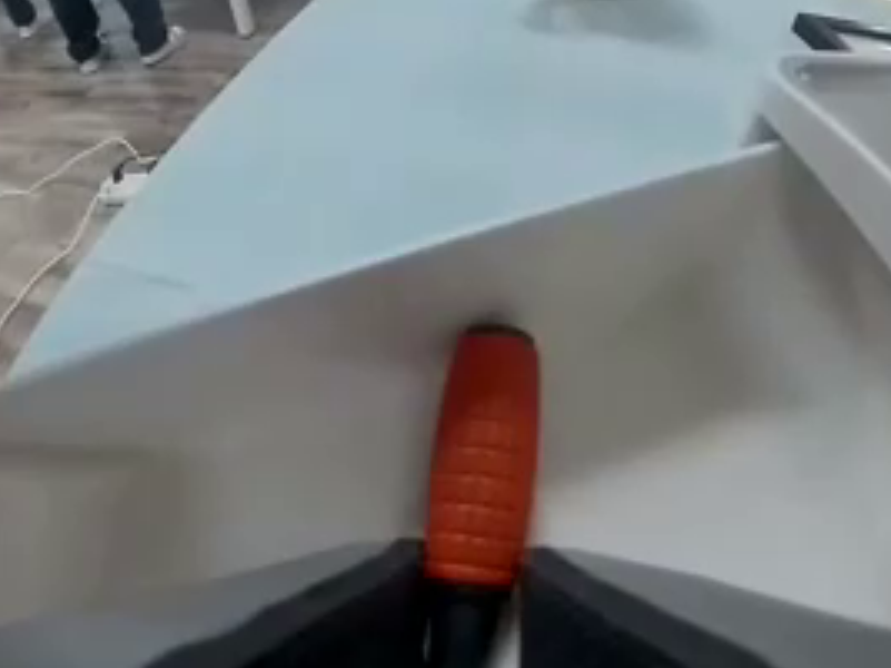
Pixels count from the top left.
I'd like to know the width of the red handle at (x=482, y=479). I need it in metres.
approximately 0.02 metres
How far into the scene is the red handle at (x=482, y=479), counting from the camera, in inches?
approximately 4 inches
